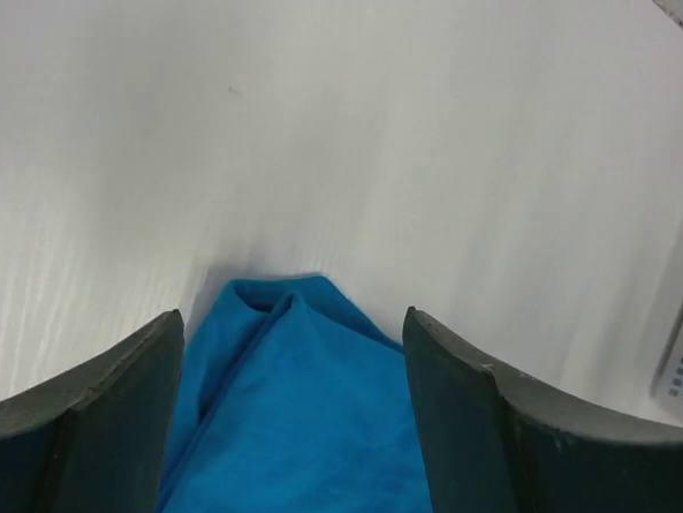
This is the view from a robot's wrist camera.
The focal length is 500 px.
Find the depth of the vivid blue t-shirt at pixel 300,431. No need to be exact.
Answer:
Around 266 mm.
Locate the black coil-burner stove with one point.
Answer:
I can't tell, because I don't see any black coil-burner stove.
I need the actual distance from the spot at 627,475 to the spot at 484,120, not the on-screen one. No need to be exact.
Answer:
Roughly 290 mm.
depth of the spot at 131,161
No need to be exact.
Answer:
It's roughly 212 mm from the lens.
